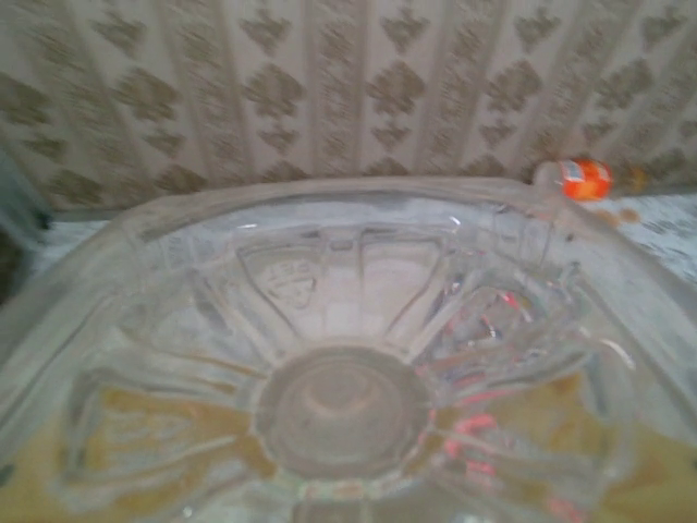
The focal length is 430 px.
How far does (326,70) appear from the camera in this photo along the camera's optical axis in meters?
0.466

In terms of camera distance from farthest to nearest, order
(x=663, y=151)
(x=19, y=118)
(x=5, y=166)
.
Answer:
(x=663, y=151), (x=5, y=166), (x=19, y=118)

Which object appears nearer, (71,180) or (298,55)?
(298,55)

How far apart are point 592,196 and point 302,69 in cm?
42.7

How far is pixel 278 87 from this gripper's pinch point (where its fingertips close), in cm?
45.7

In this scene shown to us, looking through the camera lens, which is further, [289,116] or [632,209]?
[632,209]

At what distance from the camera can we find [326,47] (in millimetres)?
445

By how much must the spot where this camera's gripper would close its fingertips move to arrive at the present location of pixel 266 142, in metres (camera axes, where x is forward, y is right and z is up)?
(0.445, -0.111, 0.187)

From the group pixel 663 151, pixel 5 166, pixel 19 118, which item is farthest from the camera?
pixel 663 151

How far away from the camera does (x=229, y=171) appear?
1.880 feet

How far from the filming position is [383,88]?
491 millimetres

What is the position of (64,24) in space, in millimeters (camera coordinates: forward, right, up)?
(404, -276, 228)

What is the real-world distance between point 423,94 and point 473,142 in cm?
10.9

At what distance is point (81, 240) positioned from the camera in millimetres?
552

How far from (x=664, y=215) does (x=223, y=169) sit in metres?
0.631

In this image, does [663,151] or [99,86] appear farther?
[663,151]

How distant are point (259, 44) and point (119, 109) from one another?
18.5cm

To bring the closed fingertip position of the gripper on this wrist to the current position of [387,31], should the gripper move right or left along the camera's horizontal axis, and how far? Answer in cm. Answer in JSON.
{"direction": "right", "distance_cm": 3.4}

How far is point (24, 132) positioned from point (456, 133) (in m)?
0.526

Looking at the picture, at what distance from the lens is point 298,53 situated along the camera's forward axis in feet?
1.470

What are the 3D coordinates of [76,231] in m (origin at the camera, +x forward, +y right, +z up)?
(0.560, -0.367, 0.041)

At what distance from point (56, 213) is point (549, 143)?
2.275 feet

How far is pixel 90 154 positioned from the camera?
1.738 ft

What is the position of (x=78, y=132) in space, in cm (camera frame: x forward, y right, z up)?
(50.1, -32.6, 15.5)

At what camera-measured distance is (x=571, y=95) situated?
0.518 meters

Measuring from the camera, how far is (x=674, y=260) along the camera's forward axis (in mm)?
564
